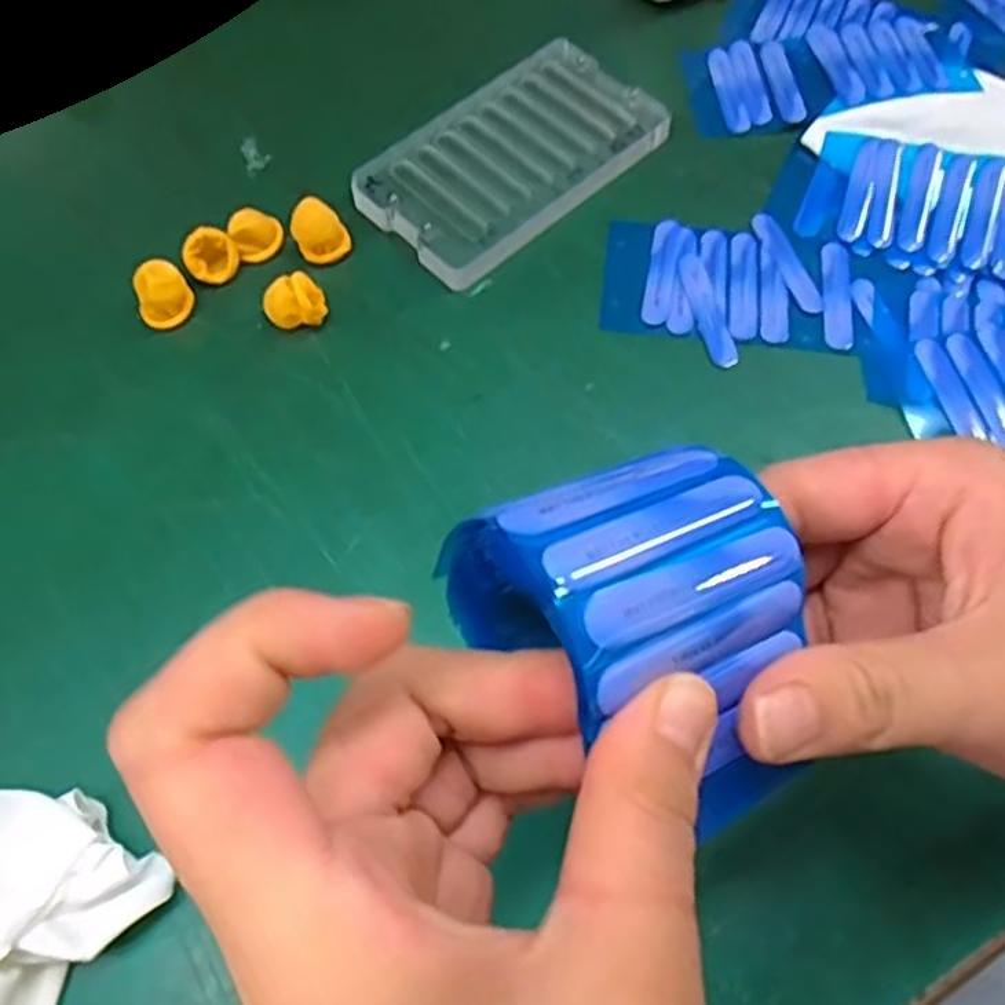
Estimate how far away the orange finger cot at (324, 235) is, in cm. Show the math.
Endpoints: (303, 197), (336, 263)
Real size ≈ 2.9 cm
Size in pixels = √((336 − 303)² + (263 − 197)²) = 74 px
Focal length ≈ 860 px
Distance = focal length × real size / size in pixels = 860 × 2.9 / 74 = 33.7 cm
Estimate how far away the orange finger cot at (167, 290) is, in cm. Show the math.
Endpoints: (162, 258), (162, 331)
Real size ≈ 2.7 cm
Size in pixels = 331 − 258 = 73 px
Distance = focal length × real size / size in pixels = 860 × 2.7 / 73 = 31.8 cm
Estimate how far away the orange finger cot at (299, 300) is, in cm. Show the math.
Endpoints: (262, 305), (328, 305)
Real size ≈ 2.5 cm
Size in pixels = 328 − 262 = 66 px
Distance = focal length × real size / size in pixels = 860 × 2.5 / 66 = 32.6 cm
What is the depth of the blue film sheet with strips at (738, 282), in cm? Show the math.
Endpoints: (601, 303), (875, 288)
Real size ≈ 10.5 cm
Size in pixels = √((875 − 601)² + (303 − 288)²) = 274 px
Distance = focal length × real size / size in pixels = 860 × 10.5 / 274 = 33.0 cm
